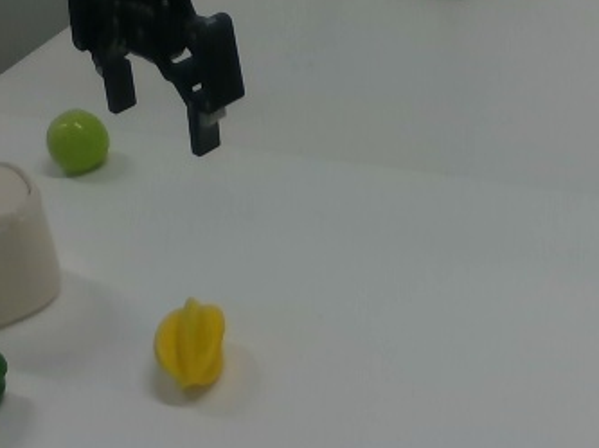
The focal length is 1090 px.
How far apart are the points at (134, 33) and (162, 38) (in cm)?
2.1
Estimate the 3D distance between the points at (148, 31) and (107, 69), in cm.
8.5
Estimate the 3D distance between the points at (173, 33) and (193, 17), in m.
0.017
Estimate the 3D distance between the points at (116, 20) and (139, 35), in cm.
2.4
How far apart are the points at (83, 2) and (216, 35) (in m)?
0.123
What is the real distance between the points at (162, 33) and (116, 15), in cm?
4.0
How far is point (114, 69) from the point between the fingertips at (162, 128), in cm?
5.6
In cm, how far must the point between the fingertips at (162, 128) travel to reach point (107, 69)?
5.9
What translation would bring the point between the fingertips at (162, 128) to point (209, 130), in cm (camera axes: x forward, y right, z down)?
-4.8, 3.7, 0.5
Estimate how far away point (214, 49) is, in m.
0.691
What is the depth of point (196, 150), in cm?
74.4
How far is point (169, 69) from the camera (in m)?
0.712
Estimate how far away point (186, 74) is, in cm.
71.7
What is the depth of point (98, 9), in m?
0.774
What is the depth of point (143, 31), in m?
0.708
